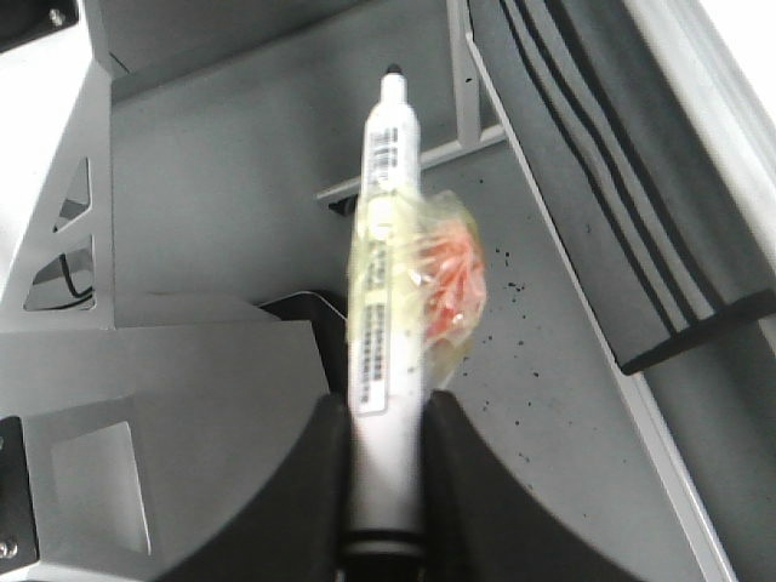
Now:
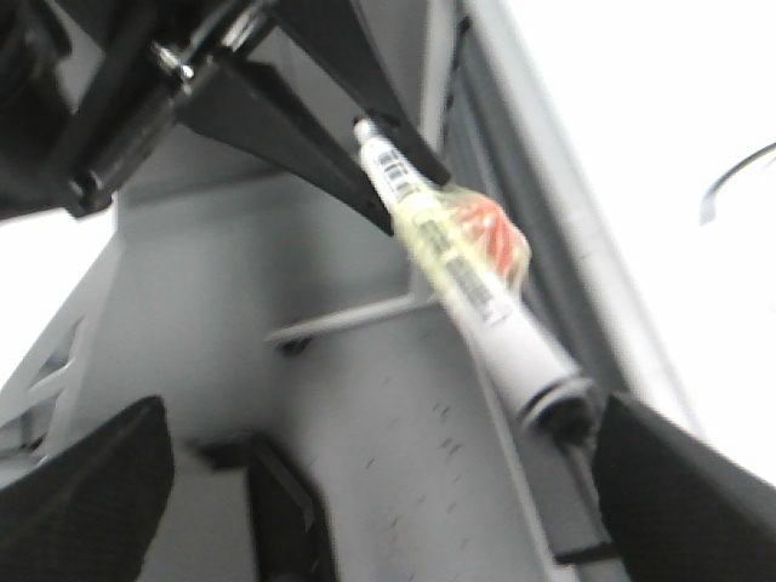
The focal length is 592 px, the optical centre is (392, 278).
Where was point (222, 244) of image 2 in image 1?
[259, 109]
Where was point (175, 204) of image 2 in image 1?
[207, 72]
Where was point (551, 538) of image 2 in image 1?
on the gripper
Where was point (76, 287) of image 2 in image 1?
[71, 120]
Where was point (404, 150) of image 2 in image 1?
moved
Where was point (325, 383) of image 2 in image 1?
hidden
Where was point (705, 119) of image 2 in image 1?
out of view
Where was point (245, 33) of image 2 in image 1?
out of view
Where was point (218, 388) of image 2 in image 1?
[276, 254]
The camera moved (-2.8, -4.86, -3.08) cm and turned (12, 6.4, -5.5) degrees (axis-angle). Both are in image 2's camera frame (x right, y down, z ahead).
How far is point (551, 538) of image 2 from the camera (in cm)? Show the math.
Same point in image 1: it moves with the camera, so can't triangulate
Estimated depth ~ 6.8 cm
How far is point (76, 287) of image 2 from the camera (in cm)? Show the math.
Same point in image 1: (71, 120)
Lens distortion: small
Corrected for the turn = (71, 120) rotated by (-12, -6.4, 5.5) degrees = (6, 208)
Shift in y = 208 - 287 = -79 px
Pixels from centre = 208 - 278 = -70 px
Depth = (focal length * move down - pixels from centre * move ahead) / shift = (592 * (-4.86) - (-70) * (-3.08)) / (-79) = (-2877.12 - 215.6) / (-79) = -3092.72 / (-79) = 39.1 cm
